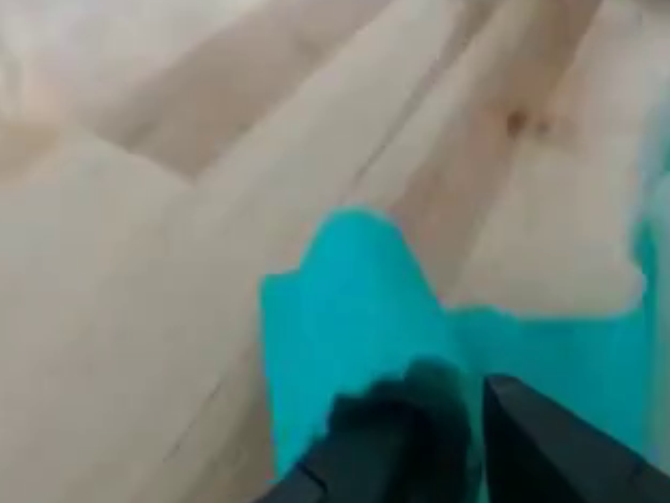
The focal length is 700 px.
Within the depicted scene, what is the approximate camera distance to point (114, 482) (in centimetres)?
14.8

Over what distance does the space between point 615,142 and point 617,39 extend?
94 millimetres

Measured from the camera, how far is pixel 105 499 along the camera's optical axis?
0.478ft

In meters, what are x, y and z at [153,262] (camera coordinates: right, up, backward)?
(-0.050, -0.003, -0.195)

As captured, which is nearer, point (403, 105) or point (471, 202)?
point (471, 202)

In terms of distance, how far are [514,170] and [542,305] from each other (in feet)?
0.212

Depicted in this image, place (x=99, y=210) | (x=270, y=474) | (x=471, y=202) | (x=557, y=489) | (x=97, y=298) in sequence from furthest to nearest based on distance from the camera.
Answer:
(x=471, y=202), (x=99, y=210), (x=97, y=298), (x=270, y=474), (x=557, y=489)

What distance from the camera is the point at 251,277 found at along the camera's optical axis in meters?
0.196

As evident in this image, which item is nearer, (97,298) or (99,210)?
(97,298)

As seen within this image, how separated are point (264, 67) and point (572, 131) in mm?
123

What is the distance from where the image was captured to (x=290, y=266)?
0.201m

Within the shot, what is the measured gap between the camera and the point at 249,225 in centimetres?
21.0

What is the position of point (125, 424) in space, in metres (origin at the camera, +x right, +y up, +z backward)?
(-0.047, -0.040, -0.158)

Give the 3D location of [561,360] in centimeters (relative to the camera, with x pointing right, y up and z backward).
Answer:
(6.3, -3.0, -18.7)

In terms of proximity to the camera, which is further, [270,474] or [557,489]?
[270,474]

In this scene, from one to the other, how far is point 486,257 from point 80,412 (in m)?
0.124

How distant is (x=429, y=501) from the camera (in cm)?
9.2

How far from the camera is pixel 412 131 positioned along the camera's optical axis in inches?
10.11

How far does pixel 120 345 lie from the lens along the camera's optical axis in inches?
6.83

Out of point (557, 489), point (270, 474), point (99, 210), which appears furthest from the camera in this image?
point (99, 210)

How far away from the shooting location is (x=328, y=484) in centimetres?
6.8

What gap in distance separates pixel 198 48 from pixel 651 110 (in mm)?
191

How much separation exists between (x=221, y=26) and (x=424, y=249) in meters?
0.140
